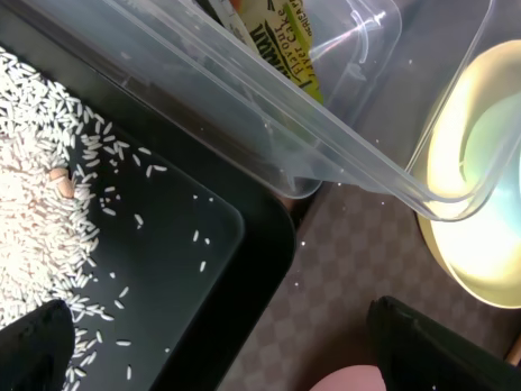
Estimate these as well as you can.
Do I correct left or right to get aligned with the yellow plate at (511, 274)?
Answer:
From what I can see, right.
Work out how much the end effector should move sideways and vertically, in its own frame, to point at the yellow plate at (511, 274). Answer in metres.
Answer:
Move 0.219 metres right and 0.103 metres down.
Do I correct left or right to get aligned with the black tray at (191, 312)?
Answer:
From what I can see, left.
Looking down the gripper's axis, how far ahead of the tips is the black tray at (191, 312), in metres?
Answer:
Roughly 0.081 metres ahead of the tips.
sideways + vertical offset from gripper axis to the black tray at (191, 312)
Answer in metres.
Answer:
It's 0.014 metres left and 0.079 metres down in the gripper's frame.
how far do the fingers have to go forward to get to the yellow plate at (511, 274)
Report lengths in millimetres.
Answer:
143 millimetres or so.
